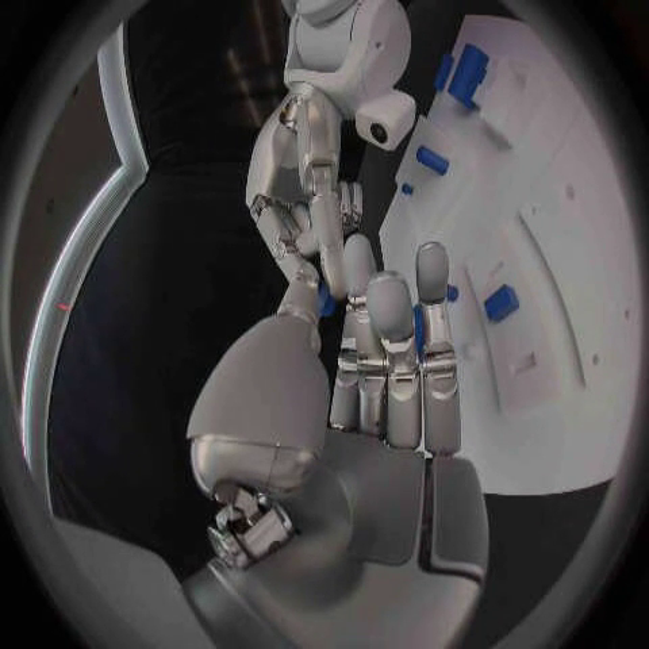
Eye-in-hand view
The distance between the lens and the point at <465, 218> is 136 millimeters.
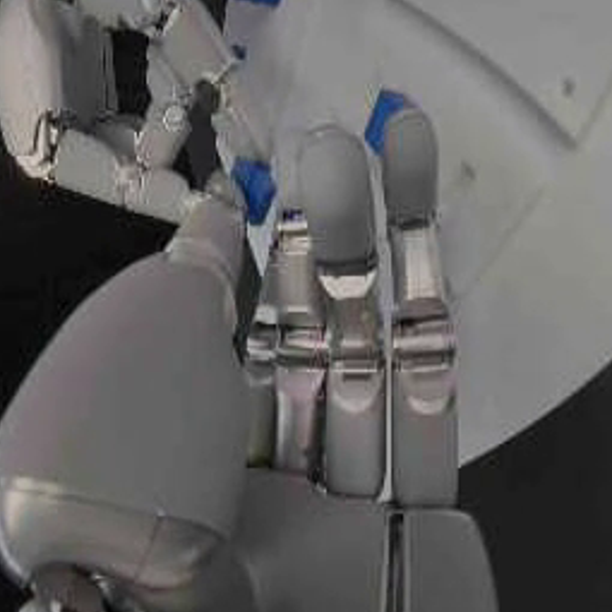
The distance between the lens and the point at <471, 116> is 113 millimeters.
